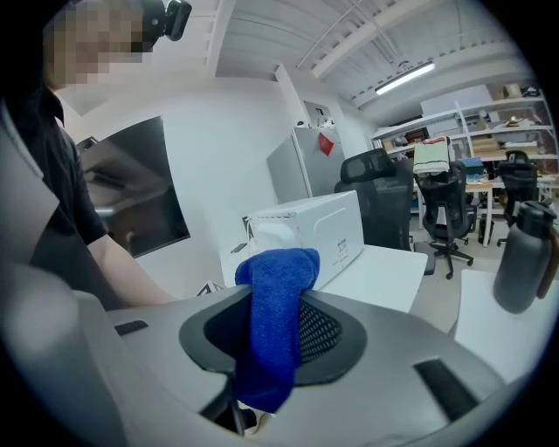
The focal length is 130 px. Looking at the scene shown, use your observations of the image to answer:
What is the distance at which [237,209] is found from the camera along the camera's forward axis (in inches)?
46.51

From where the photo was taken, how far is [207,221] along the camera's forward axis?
3.483ft

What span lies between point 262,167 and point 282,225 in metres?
1.06

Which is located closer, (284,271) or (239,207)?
(284,271)

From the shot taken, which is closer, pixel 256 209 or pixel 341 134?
pixel 256 209

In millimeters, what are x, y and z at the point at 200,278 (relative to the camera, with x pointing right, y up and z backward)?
(-696, -506, -1024)

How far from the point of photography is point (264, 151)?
127.5 cm

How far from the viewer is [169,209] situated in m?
0.54

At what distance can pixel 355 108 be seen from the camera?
7.172ft

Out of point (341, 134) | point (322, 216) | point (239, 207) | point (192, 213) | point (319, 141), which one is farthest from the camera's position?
point (341, 134)

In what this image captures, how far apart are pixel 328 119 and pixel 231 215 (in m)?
1.70

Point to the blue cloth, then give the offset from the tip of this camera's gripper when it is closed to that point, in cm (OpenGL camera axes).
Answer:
[275, 323], offset (0.5, -2.3, 2.3)

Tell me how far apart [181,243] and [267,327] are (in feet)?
3.94

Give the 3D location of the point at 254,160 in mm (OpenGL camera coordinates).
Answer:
(-239, 612, -1235)

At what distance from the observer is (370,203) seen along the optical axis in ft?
2.38

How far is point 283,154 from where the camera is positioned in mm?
1008

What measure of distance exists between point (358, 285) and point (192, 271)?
1217 mm

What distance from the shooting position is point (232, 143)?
113.2cm
